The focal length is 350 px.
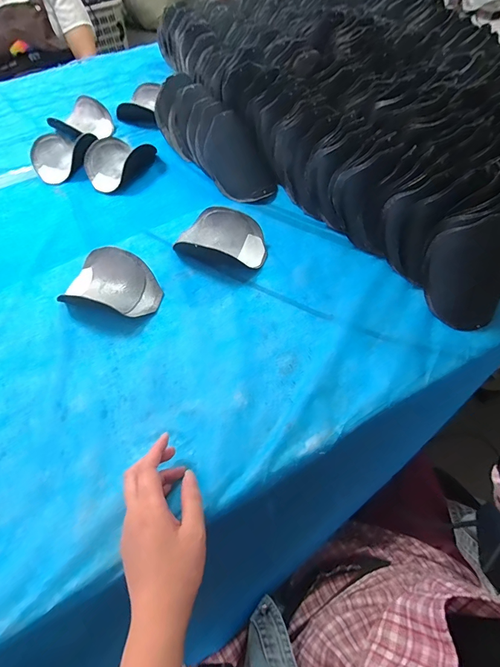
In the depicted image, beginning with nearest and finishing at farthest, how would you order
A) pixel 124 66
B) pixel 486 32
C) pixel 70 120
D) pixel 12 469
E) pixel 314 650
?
pixel 314 650
pixel 12 469
pixel 486 32
pixel 70 120
pixel 124 66

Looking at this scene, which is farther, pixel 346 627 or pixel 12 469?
pixel 12 469

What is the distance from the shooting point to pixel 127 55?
37.74 inches

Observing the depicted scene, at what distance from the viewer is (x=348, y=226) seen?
523mm

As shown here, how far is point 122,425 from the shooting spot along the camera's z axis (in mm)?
406

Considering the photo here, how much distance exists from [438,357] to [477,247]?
0.134m

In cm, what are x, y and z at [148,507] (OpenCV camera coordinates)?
(-8.6, 14.7, 29.8)

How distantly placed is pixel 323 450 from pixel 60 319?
38.8cm

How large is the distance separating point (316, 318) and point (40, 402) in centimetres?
36.2

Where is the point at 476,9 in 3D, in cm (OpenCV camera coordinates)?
(57.8, -82.7, 90.5)

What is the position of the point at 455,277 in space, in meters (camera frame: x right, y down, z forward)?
(0.246, -0.067, 0.423)

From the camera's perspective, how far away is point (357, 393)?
41.6cm

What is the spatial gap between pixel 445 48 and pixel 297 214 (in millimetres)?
411

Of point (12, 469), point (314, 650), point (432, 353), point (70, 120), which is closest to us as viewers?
point (314, 650)

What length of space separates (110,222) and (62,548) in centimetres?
46.7

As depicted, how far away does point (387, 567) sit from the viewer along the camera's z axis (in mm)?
417

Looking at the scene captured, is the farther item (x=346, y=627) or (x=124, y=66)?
(x=124, y=66)

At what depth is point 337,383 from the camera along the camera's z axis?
0.423m

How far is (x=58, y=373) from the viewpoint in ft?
1.465

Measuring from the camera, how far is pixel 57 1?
1081 mm

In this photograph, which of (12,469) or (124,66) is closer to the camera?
(12,469)

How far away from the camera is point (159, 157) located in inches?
27.16

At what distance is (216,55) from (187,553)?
808 mm
